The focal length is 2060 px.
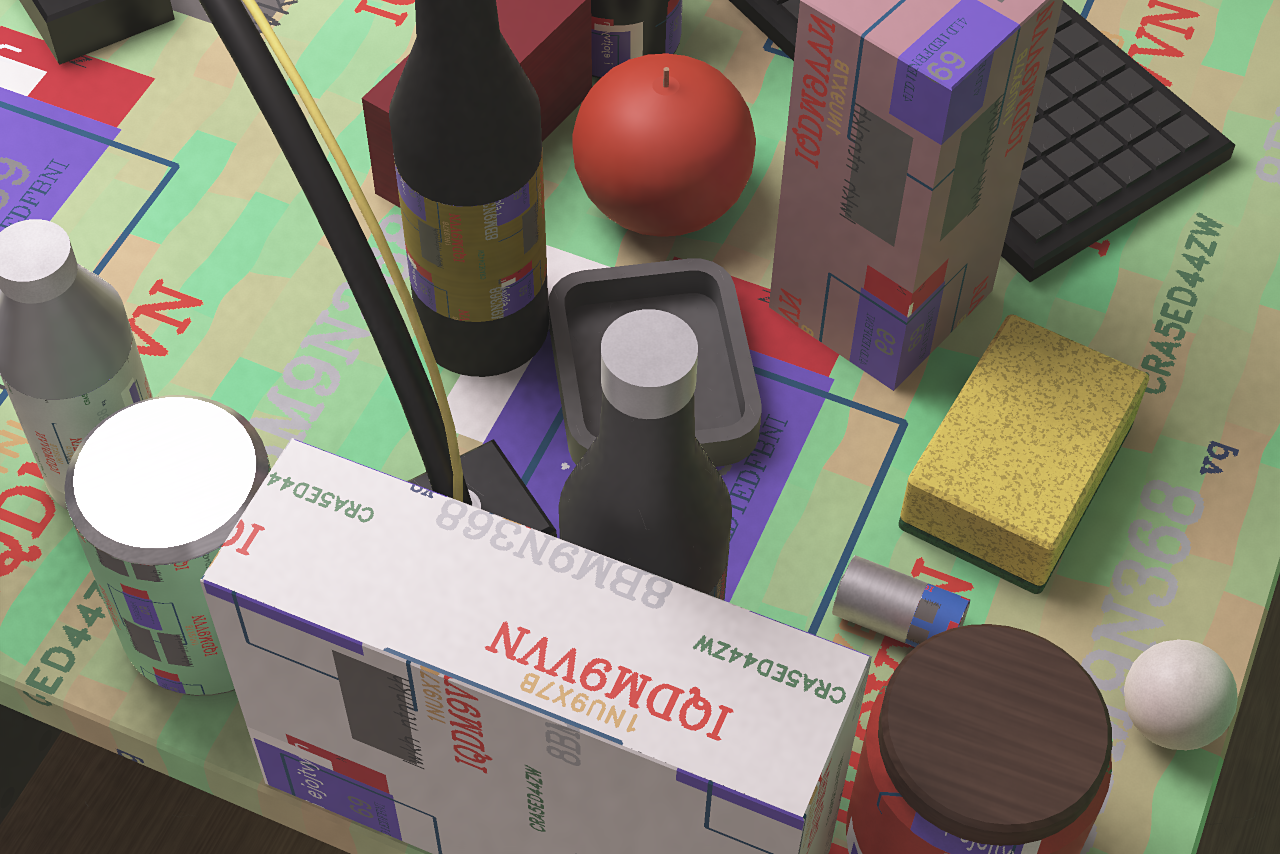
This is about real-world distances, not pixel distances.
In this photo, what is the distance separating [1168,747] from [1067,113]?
0.331m

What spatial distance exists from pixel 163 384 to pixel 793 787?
1.310ft

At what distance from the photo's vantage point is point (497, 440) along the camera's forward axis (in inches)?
35.14

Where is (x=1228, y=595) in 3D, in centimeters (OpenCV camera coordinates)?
(24.4, 7.0, 85.3)

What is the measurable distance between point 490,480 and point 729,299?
0.158m

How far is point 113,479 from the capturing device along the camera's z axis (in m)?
0.748

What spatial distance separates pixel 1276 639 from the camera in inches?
69.05

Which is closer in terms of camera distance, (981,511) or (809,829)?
(809,829)

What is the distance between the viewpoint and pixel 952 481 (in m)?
0.837

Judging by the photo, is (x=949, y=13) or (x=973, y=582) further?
(x=973, y=582)

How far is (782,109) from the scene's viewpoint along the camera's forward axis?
39.59 inches

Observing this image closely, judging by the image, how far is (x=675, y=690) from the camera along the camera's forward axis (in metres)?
0.649

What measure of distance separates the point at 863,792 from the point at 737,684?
109 millimetres

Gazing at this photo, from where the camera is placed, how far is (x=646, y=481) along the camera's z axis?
666 millimetres

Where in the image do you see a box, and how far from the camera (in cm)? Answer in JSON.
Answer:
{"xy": [516, 681], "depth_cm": 65.0}

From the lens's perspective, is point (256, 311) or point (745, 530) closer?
point (745, 530)

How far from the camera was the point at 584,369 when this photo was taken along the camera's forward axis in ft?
2.989

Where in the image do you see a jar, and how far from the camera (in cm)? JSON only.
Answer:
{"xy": [982, 750], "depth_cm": 69.9}

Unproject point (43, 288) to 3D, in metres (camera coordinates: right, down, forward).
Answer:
(-0.221, -0.051, 0.761)
